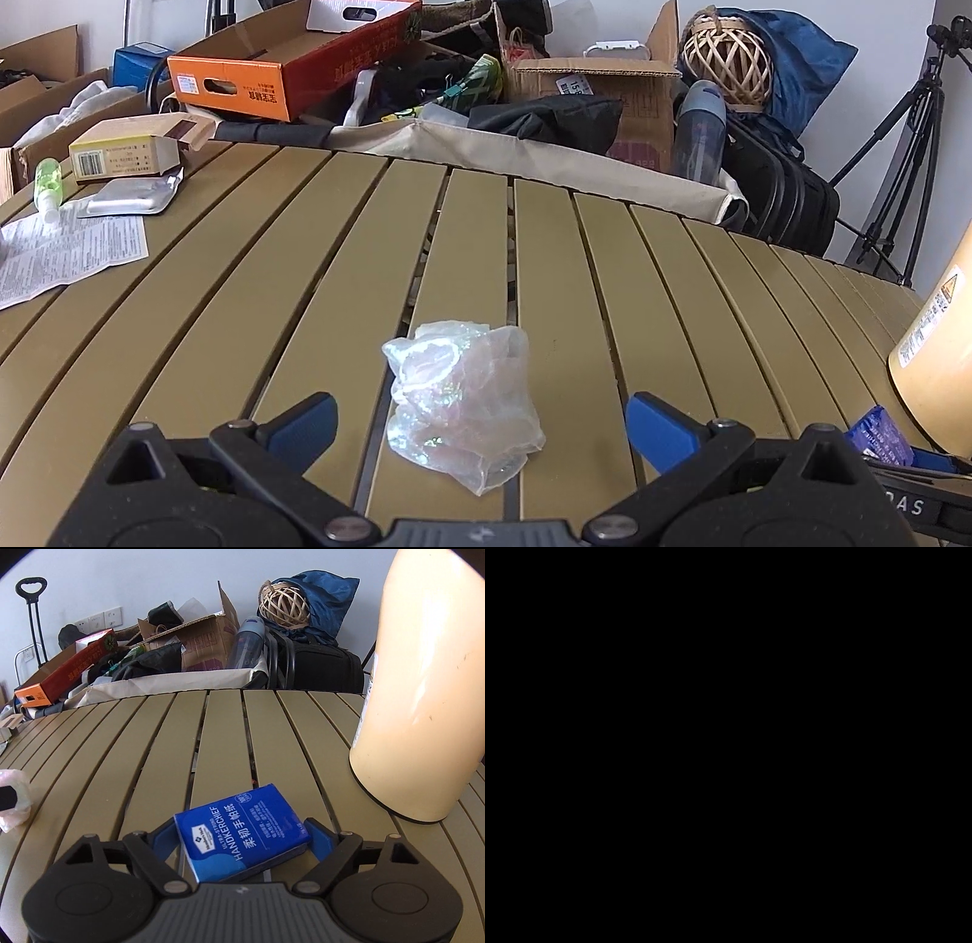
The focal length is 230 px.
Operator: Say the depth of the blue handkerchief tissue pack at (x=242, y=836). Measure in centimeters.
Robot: around 11.8 cm
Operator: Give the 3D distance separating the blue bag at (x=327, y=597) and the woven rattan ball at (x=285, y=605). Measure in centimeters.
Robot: around 15.4 cm
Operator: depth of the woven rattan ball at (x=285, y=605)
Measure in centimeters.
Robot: around 62.1 cm
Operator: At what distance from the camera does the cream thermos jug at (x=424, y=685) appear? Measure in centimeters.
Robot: around 11.0 cm
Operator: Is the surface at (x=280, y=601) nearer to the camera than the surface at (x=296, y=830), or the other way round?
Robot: the surface at (x=296, y=830)
